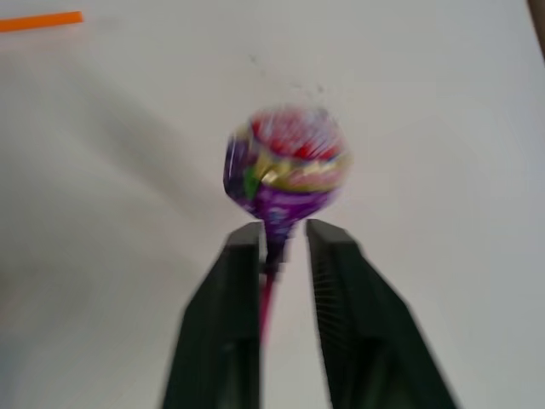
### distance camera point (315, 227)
around 3.6 inches

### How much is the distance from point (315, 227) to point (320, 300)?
around 0.8 inches

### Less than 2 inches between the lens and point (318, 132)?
no

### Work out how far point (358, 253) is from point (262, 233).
around 1.2 inches

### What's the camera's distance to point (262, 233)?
around 3.8 inches

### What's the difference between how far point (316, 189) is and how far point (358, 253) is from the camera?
around 0.9 inches

